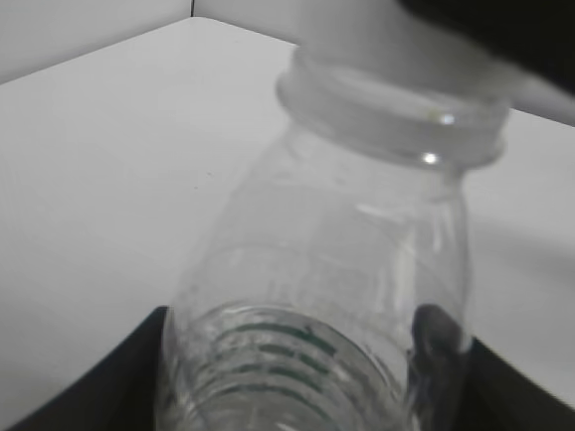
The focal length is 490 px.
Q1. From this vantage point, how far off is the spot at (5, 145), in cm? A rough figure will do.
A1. 27

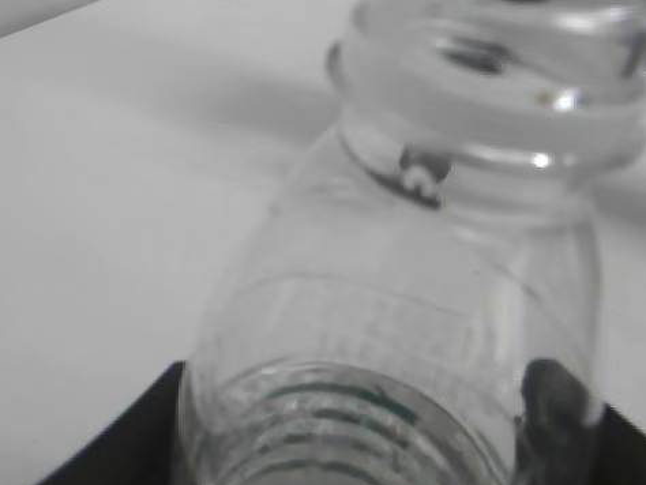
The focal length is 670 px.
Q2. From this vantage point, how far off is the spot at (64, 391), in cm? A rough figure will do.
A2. 19

